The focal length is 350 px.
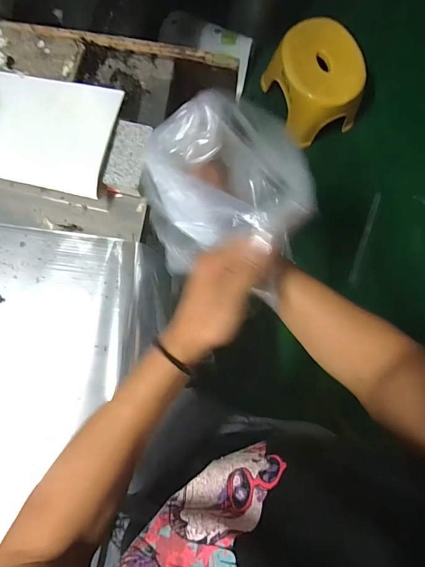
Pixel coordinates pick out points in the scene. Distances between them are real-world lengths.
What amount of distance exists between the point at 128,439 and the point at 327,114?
1.067m

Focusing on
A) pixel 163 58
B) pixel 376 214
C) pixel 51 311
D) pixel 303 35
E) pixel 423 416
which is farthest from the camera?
pixel 376 214

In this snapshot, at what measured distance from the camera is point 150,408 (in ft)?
1.040

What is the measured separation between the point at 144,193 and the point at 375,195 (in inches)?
36.64

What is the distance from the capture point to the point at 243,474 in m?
0.272

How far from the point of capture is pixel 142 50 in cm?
55.2

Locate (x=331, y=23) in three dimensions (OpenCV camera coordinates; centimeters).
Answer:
(33.9, -74.4, 101.3)

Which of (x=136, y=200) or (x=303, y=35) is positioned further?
(x=303, y=35)

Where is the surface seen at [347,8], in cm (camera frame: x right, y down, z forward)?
(50.9, -103.5, 133.6)

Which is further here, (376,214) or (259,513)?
(376,214)

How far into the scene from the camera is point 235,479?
273 millimetres

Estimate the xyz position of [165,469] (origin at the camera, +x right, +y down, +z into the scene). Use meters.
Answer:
(-0.064, 0.251, 0.479)

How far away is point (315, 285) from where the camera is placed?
1.256 feet

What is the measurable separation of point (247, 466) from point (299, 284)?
0.624 feet

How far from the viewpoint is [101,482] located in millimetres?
296

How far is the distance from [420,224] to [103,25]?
1.074m

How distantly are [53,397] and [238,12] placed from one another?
4.061 ft

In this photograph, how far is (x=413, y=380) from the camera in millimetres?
290

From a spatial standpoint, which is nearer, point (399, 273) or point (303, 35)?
point (303, 35)

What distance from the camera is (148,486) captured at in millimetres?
467

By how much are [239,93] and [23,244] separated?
3.187 feet

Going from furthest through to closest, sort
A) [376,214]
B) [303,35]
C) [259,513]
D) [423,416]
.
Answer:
[376,214] → [303,35] → [423,416] → [259,513]

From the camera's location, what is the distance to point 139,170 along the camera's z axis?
0.502 m
